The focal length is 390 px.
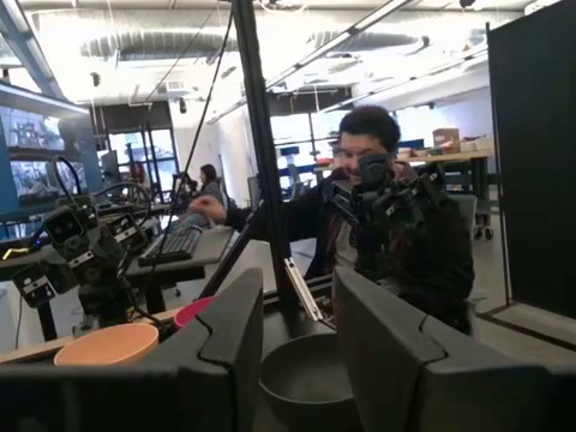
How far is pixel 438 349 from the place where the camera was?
0.209 ft

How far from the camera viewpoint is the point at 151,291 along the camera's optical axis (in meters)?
1.20

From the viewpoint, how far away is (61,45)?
11.727 ft

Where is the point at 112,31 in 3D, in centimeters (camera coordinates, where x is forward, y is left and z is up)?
(361.0, 168.7, 176.6)

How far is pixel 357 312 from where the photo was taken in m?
0.09

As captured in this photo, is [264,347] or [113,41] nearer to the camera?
[264,347]

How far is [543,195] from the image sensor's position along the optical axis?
7.020 feet

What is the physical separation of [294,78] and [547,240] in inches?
153.25

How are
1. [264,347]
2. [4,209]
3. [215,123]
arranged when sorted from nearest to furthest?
[264,347], [4,209], [215,123]

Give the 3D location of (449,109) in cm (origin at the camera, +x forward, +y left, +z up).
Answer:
(508.1, -204.6, 135.4)

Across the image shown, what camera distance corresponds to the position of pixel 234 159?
502.5 cm

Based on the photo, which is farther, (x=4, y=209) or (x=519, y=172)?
(x=519, y=172)

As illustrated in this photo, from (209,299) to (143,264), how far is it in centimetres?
48.8

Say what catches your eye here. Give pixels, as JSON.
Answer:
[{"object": "person", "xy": [438, 258]}]

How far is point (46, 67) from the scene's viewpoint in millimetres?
3736

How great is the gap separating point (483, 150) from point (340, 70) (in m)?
2.55

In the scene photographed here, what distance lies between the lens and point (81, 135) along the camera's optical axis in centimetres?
153.8

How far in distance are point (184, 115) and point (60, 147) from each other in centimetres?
411.1
